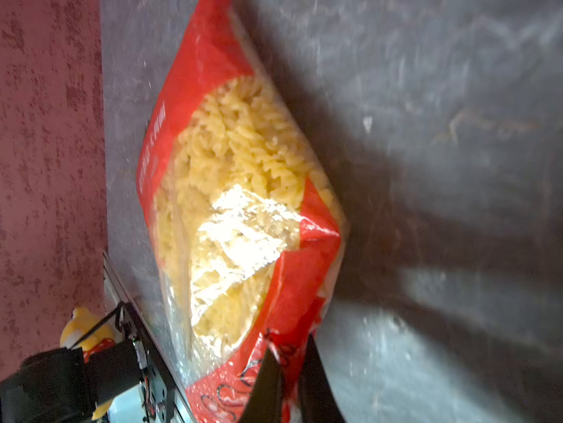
Under 10 centimetres from the camera, the surface at (297, 231)? Answer: yes
Pick the farther one: the surface at (207, 345) or the surface at (450, 276). Answer: the surface at (207, 345)
which is nearer, the surface at (434, 296) or the surface at (147, 397) Answer: the surface at (434, 296)
i need the depth for the surface at (474, 194)
In centimetres, please. Answer: around 8.2 centimetres
